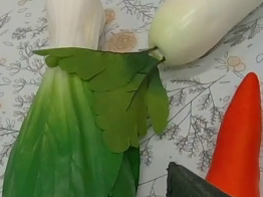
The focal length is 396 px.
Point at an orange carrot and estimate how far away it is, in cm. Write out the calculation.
Location: (238, 143)
Opposite edges: (216, 140), (261, 140)
Apparent size = 261 − 216 = 45 px
Real size ≈ 3.0 cm
Distance from the camera = focal length × real size ÷ apparent size = 396 × 3.0 ÷ 45 = 26.4 cm
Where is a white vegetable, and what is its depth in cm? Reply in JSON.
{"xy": [212, 8], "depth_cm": 30.9}
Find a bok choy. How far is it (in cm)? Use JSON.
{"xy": [75, 134], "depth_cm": 27.9}
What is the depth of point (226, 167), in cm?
26.7
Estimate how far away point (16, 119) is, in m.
0.374
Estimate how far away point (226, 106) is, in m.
0.322
